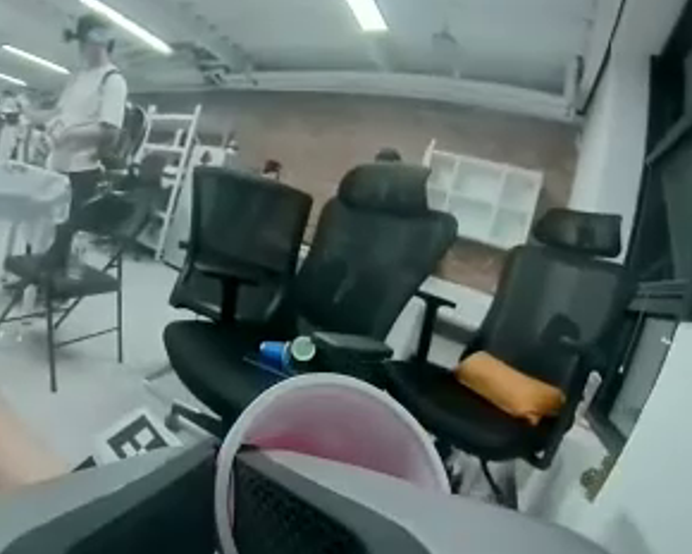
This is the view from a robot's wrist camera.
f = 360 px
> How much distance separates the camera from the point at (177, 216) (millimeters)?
3906 mm
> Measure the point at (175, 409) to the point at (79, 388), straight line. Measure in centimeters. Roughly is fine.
43 cm
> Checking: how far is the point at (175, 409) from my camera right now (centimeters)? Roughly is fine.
118 cm
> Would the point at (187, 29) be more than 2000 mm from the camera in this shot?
yes
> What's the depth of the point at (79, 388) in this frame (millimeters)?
1147 mm
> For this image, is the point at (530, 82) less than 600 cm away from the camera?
yes
